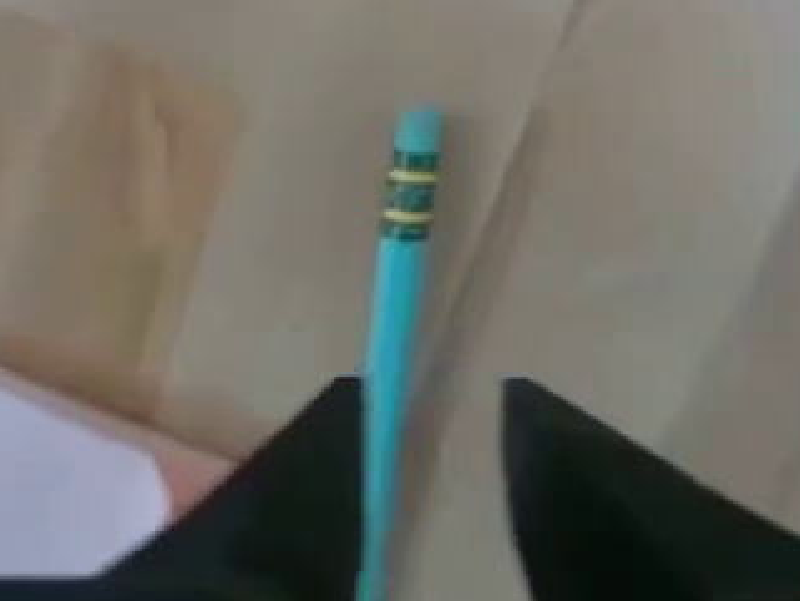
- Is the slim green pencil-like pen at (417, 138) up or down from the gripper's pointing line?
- Move the gripper up.
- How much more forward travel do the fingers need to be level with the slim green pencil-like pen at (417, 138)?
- 42 mm or so.
